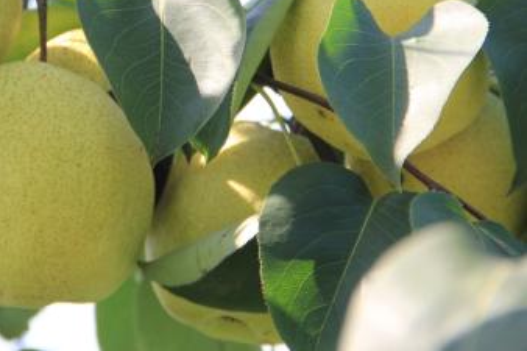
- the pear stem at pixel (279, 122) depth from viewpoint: 33.1 inches
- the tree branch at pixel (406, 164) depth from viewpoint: 31.4 inches
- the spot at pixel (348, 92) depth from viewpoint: 28.3 inches
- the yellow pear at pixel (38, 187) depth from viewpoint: 30.9 inches
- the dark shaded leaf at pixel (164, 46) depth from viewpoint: 29.6 inches
